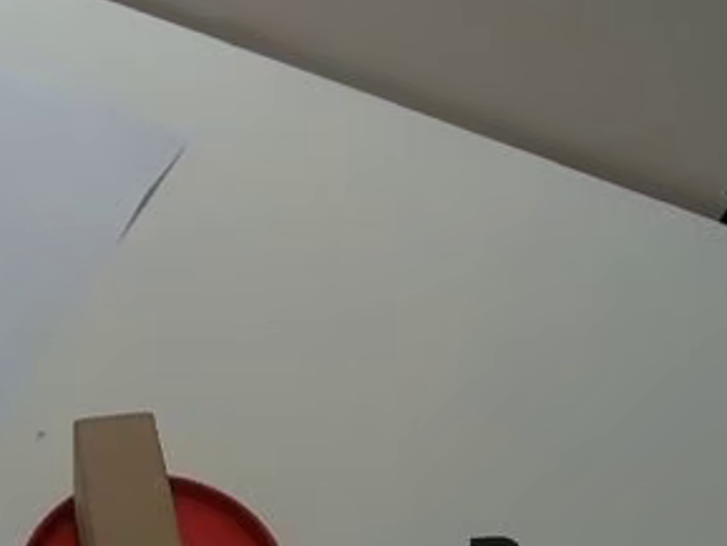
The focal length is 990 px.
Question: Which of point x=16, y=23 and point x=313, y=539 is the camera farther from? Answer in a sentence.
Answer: Point x=16, y=23 sits farther back.

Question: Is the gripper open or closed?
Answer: It can't be told from this photo, as the gripper's jaws aren't clearly in view.

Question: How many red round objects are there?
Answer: There is one red round object.

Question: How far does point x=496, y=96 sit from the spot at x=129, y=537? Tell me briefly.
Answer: 28.8 cm

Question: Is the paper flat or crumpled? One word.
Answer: Flat

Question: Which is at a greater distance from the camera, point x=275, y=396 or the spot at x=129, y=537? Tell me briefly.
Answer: Point x=275, y=396, I'd say.

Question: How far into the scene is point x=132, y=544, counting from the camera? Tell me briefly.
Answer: Around 19.6 cm.

